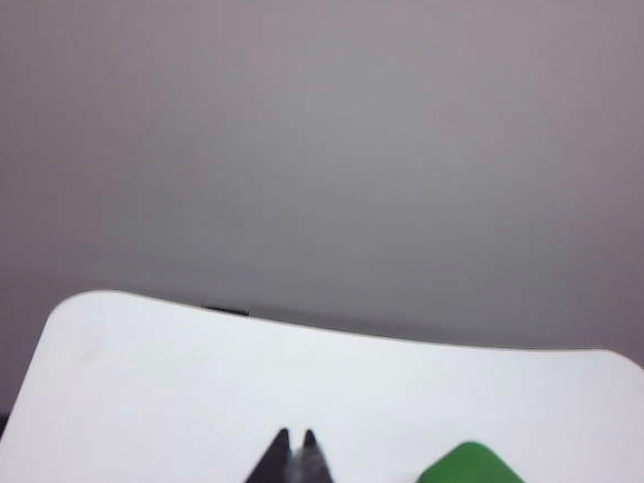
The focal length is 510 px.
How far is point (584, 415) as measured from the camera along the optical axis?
21.60 inches

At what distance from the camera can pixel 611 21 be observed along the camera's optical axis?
0.691 metres

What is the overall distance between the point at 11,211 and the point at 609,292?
105.9 cm

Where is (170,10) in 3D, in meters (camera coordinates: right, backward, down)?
(-0.185, -0.635, -0.283)

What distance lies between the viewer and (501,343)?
3.445 ft

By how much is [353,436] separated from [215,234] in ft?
1.603

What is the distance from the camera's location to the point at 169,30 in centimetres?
64.8

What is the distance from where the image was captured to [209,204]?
0.805 metres

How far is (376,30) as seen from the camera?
2.205ft

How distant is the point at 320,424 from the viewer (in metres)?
0.434

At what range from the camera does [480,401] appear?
52.0cm

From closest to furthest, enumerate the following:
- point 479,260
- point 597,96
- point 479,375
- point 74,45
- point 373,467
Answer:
1. point 373,467
2. point 479,375
3. point 74,45
4. point 597,96
5. point 479,260

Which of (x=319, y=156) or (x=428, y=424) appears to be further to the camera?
(x=319, y=156)

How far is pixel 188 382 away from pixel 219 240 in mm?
434

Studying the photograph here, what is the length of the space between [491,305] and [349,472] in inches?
26.20

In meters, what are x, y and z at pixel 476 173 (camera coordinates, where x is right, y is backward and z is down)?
(0.249, -0.810, -0.110)

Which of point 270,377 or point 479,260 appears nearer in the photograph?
point 270,377

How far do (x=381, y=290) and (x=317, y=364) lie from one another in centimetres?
46.3

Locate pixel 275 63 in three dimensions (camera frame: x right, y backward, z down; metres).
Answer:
(-0.062, -0.684, -0.239)

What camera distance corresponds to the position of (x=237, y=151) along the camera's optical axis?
2.473ft

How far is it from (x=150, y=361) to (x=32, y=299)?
562mm

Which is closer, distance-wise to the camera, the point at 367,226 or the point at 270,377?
the point at 270,377

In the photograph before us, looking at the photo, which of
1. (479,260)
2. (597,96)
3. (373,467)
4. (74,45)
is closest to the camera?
(373,467)
